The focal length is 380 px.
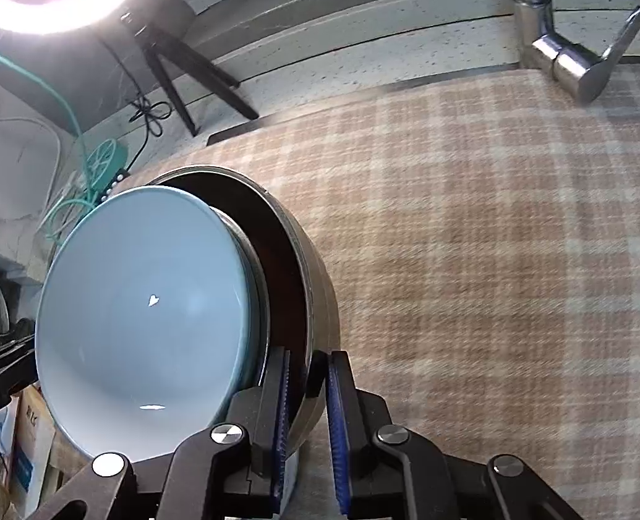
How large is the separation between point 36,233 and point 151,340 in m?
0.64

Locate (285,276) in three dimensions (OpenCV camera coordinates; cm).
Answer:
(-1.2, 0.6, 13.7)

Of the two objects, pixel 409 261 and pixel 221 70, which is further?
pixel 221 70

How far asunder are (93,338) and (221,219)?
82 mm

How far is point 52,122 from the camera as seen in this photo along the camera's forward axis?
1.971ft

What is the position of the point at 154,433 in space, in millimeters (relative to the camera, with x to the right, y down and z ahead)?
(-61, 65, 122)

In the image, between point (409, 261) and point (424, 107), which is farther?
point (424, 107)

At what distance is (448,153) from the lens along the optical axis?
10.88 inches

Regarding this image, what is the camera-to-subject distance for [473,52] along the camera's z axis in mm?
344

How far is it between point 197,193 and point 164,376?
0.265 feet

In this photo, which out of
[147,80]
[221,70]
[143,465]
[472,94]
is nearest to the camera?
[143,465]

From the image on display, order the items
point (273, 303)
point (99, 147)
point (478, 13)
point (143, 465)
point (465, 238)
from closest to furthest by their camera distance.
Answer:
1. point (143, 465)
2. point (273, 303)
3. point (465, 238)
4. point (478, 13)
5. point (99, 147)

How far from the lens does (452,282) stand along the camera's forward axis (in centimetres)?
24.1

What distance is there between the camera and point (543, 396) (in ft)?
0.62

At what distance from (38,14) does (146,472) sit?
18.00 inches

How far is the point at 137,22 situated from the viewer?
326 millimetres

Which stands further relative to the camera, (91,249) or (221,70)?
(221,70)

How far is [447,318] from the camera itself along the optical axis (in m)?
0.23

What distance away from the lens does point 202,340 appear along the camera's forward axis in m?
0.14

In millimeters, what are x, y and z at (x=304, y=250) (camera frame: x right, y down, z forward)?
(-5, -3, 128)

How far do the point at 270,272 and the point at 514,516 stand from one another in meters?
0.11

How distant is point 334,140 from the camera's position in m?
0.34

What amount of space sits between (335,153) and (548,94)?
197 millimetres
